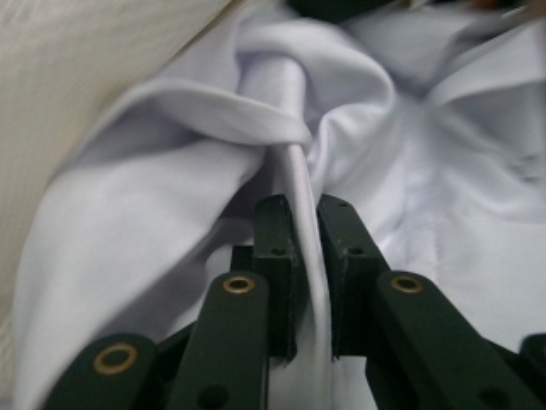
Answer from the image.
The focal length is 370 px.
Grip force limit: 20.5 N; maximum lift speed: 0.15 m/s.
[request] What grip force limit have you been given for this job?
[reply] The grip force limit is 20.5 N.
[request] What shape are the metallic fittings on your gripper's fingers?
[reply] Round, like rings
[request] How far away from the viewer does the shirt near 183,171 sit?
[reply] ~10.1 centimeters
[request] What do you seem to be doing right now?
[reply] I seem to be gripping a fold of white fabric, perhaps to lift, move or fold it.
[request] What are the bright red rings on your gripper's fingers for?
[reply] The rings on my gripper's fingers are brass-coloured, not bright red, and they look like fittings set into holes.
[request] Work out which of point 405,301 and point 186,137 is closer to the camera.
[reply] point 405,301
